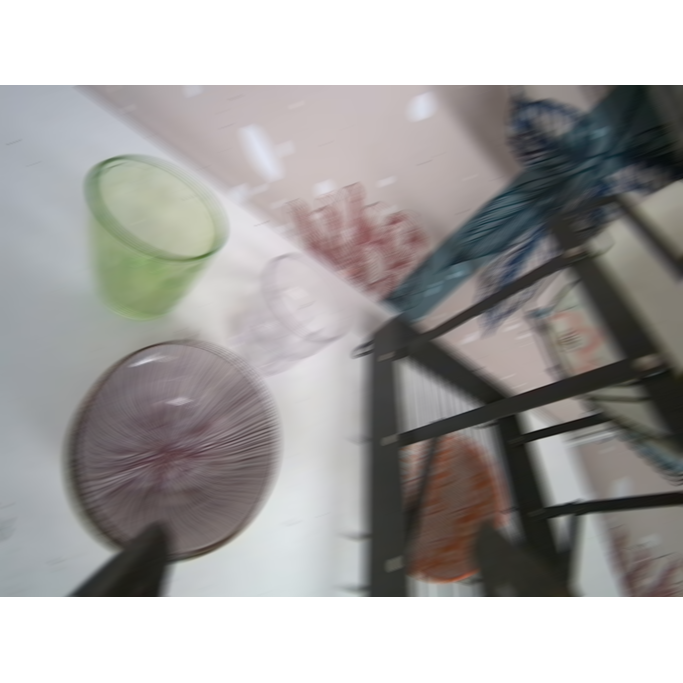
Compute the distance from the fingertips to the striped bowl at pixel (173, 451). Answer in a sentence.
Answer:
The straight-line distance between the gripper tips and the striped bowl at pixel (173, 451) is 16.0 cm.
